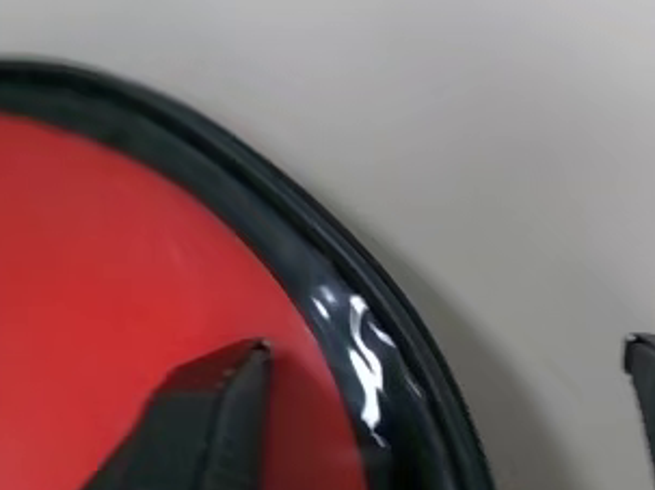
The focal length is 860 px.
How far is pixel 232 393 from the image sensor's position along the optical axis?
8.3 cm

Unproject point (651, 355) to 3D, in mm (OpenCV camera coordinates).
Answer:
(37, 12, 94)

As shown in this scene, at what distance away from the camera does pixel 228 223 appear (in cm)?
11.6

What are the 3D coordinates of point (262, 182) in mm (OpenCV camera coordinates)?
(-9, -8, 117)

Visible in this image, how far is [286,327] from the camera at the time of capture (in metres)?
0.107

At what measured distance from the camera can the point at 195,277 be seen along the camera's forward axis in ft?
0.371

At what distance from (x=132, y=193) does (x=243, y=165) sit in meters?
0.016

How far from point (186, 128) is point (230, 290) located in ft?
0.087

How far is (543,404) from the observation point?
0.120 meters

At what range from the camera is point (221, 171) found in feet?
0.392

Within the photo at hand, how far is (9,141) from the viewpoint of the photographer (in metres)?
0.127

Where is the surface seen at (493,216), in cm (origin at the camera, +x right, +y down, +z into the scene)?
(2.8, -0.5, 14.1)

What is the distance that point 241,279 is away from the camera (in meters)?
0.112

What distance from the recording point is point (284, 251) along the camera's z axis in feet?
0.367
